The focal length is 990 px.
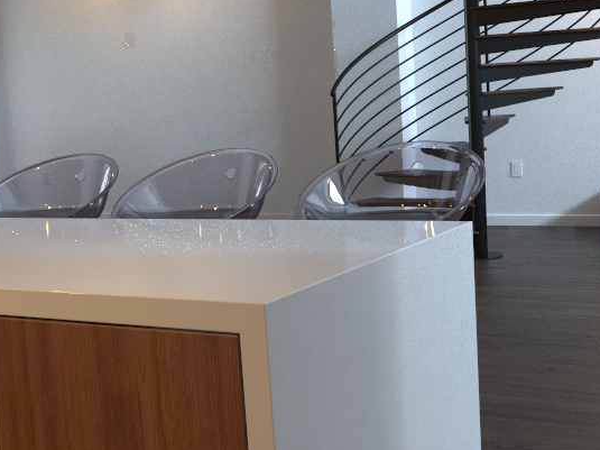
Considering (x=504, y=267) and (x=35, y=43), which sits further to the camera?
(x=35, y=43)

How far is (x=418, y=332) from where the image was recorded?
2.02 metres

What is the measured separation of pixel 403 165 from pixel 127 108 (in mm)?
7543

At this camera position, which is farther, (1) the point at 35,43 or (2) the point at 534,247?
(1) the point at 35,43

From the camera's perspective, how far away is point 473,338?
7.53 ft

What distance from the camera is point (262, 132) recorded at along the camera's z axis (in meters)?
9.32

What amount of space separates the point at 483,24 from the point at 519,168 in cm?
186

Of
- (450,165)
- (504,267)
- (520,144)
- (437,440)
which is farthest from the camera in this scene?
(520,144)

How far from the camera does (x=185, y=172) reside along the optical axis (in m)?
3.21

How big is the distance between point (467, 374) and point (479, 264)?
4.36m

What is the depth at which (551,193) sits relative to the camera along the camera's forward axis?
26.4 feet

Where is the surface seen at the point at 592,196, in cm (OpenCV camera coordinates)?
(231, -22, 788)

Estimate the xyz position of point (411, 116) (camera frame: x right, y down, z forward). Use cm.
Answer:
(94, -92, 844)

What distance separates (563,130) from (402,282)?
6.33m

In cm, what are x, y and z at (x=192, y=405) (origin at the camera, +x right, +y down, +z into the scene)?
(-18, 29, 161)

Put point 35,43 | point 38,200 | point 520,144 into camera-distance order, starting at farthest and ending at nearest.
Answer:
point 35,43 > point 520,144 > point 38,200

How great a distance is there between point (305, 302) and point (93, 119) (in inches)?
356

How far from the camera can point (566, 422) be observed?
342 centimetres

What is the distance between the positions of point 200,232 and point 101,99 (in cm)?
816

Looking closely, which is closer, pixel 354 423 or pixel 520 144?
pixel 354 423

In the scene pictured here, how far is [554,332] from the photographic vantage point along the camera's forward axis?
465 cm

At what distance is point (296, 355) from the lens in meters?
1.59

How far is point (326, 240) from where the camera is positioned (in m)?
2.12
